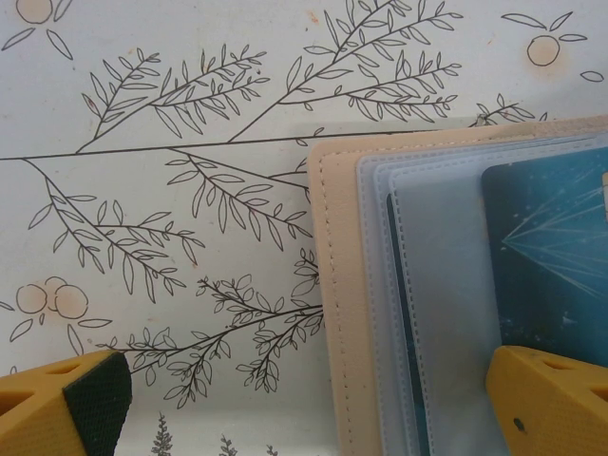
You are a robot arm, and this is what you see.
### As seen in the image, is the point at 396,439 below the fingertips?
Yes.

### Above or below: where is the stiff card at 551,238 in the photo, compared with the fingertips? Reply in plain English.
The stiff card at 551,238 appears above the fingertips in the photo.

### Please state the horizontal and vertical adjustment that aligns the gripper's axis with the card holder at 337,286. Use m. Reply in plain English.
Before approaching the card holder at 337,286, the arm must first move 0.008 m to the right and 0.015 m up.

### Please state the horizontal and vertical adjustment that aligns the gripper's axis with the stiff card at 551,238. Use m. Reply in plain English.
Before approaching the stiff card at 551,238, the arm must first move 0.062 m to the right and 0.029 m up.

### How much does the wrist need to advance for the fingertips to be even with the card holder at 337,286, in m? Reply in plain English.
Counting only the direction the gripper points, the card holder at 337,286 is ahead of the jaw tips by 0.013 m.

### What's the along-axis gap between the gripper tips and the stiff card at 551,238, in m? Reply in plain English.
Only counting the approach direction, the stiff card at 551,238 is forward of the fingertip plane by 0.016 m.

